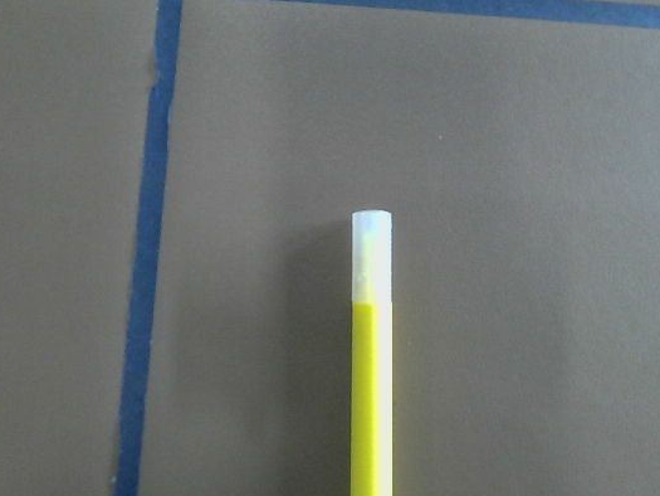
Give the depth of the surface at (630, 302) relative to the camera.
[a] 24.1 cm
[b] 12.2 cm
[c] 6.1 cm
[a]
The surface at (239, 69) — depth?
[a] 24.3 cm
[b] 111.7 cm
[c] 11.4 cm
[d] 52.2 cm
[a]
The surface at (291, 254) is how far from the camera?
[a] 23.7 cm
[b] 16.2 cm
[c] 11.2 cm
[a]
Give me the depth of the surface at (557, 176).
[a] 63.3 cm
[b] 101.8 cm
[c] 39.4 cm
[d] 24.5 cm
[d]
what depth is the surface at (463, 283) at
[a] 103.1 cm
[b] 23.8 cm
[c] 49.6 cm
[b]
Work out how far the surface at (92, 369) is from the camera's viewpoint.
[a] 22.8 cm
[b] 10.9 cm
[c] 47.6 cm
[a]
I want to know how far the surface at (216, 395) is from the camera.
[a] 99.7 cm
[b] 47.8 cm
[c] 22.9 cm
[c]
